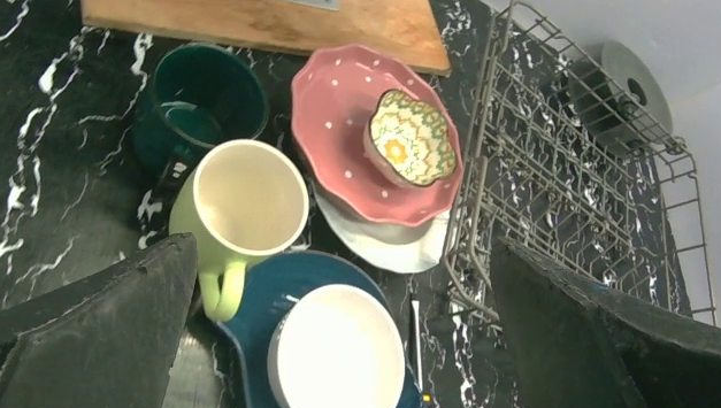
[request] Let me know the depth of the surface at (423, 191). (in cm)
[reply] 48.7 centimetres
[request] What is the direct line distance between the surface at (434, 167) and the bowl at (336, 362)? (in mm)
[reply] 199 millimetres
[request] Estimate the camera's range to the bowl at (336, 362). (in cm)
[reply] 36.7 centimetres
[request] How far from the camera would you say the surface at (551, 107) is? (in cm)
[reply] 79.9 centimetres
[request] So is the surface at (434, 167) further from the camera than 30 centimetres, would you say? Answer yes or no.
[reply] yes
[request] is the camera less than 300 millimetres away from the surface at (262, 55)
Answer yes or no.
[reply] no
